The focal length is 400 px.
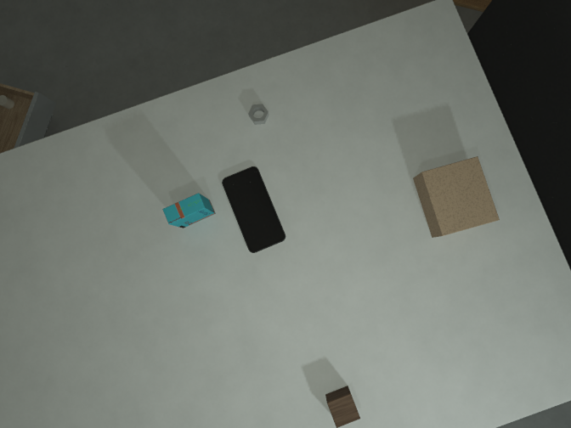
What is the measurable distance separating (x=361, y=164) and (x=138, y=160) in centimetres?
41.1

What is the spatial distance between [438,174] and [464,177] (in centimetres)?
4.2

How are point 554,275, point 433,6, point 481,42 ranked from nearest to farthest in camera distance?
point 554,275 < point 433,6 < point 481,42

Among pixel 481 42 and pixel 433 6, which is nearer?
pixel 433 6

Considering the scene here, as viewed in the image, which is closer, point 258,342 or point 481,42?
point 258,342

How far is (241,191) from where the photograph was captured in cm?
71.9

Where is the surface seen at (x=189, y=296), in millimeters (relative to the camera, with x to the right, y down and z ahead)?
(-170, 147, 709)

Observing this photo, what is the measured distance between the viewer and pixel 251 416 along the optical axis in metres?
0.683

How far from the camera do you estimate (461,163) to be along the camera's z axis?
0.663 metres

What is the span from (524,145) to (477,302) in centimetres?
44.9

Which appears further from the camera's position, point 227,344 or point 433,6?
point 433,6

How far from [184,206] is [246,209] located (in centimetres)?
11.7

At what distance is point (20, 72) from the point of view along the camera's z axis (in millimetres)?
1541

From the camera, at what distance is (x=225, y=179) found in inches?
28.43

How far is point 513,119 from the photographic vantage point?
0.928 metres

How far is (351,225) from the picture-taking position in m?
0.713

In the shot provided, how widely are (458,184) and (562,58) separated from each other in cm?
33.5

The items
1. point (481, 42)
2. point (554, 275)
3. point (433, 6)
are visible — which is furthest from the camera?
point (481, 42)

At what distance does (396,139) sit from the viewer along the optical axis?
0.727 metres

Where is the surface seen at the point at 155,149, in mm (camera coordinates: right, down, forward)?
(-241, -119, 742)

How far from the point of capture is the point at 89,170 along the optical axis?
0.742 metres

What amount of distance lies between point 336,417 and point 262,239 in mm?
313

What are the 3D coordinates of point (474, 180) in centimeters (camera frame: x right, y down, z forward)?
(31.4, -5.6, 65.9)
